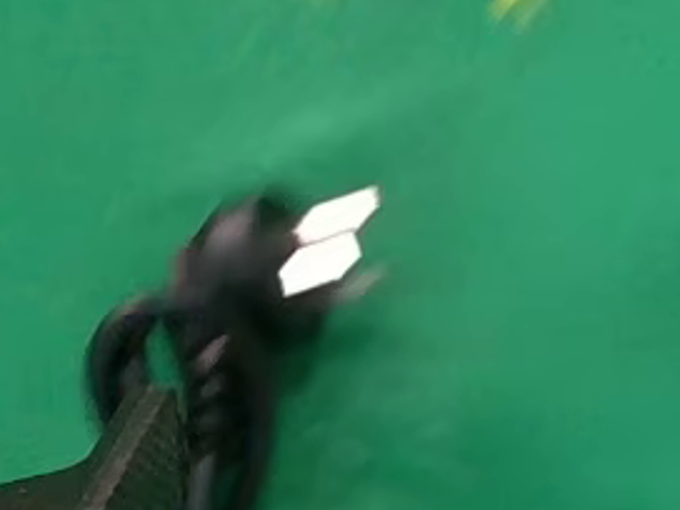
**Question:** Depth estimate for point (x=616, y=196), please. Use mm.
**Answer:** The camera is 235 millimeters from point (x=616, y=196).

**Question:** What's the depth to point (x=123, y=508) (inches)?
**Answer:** Approximately 5.1 inches.

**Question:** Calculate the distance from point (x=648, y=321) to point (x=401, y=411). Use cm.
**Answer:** It's about 5.6 centimeters.

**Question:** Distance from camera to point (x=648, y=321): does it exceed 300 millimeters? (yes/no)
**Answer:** no

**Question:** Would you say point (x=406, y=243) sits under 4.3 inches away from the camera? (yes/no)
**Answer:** no

